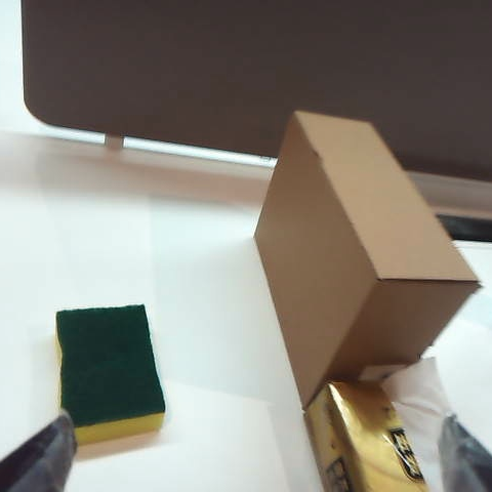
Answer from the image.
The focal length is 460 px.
1. Looking through the wrist camera, on which side of the gripper would you find the gold tissue pack at (364,447): right or left?
Right.
2. Would an arrow drawn from the gripper pointing away from the gold tissue pack at (364,447) aim to the left or right?
Left.
3. Suppose the right side of the image were blacked out. Would the box at (360,247) be hidden?
Yes.
4. Suppose you tipped the photo onto its side so its top edge faced right. Which of the sponge at (110,370) or the gold tissue pack at (364,447) would sit nearer the left edge?
The gold tissue pack.
